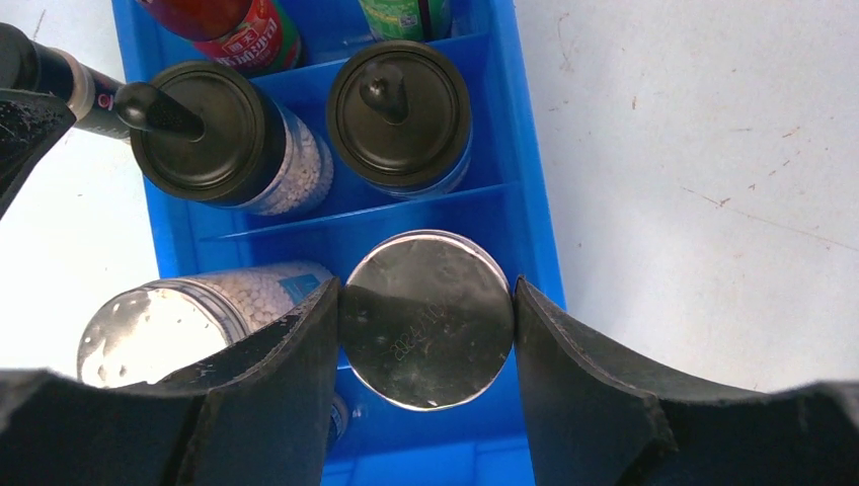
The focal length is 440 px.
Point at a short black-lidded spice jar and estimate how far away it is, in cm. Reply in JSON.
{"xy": [398, 98], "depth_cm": 15.1}
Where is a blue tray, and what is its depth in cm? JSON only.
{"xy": [457, 446], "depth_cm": 29.2}
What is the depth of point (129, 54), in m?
0.219
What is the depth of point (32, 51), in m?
0.207
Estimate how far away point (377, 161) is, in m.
0.184
